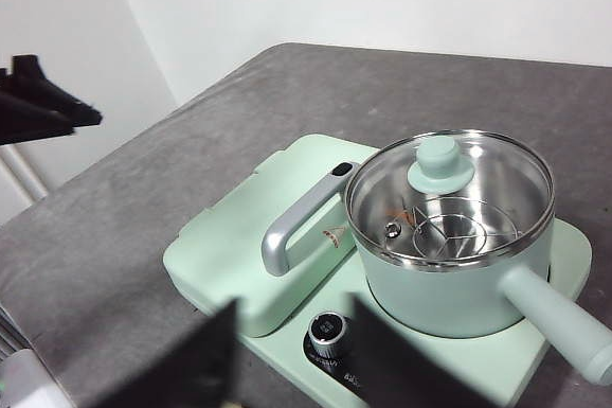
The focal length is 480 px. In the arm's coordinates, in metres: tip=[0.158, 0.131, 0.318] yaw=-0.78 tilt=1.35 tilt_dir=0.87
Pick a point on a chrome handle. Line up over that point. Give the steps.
Chrome handle: at (277, 234)
Where the gripper would land: below the picture
Gap right in the picture: about -0.066 m
Gap up in the picture: about 0.246 m
Picture right, in the arm's axes = (cos(yaw), sin(yaw)) = (cos(-0.78), sin(-0.78)) = (0.711, -0.703)
Picture up, in the arm's axes = (-sin(yaw), cos(yaw)) = (0.703, 0.711)
Move = gap right * picture right + gap up * picture up = -0.066 * (0.711, -0.703) + 0.246 * (0.703, 0.711) = (0.126, 0.221) m
Target = tip + move = (0.158, 0.131) + (0.126, 0.221) = (0.284, 0.352) m
Length of the move = sqrt(0.126^2 + 0.221^2) = 0.254 m
Already lined up (within 0.02 m)? 0.254 >= 0.02, so no
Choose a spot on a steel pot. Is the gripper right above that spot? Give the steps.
Steel pot: at (449, 208)
Where the gripper would land: below the picture
Gap right in the picture: about 0.079 m
Gap up in the picture: about 0.217 m
Picture right, in the arm's axes = (cos(yaw), sin(yaw)) = (cos(-0.78), sin(-0.78)) = (0.711, -0.703)
Picture up, in the arm's axes = (-sin(yaw), cos(yaw)) = (0.703, 0.711)
Move = gap right * picture right + gap up * picture up = 0.079 * (0.711, -0.703) + 0.217 * (0.703, 0.711) = (0.209, 0.099) m
Target = tip + move = (0.158, 0.131) + (0.209, 0.099) = (0.367, 0.230) m
Length of the move = sqrt(0.209^2 + 0.099^2) = 0.231 m
Lined up (within 0.02 m)? 0.231 >= 0.02, so no
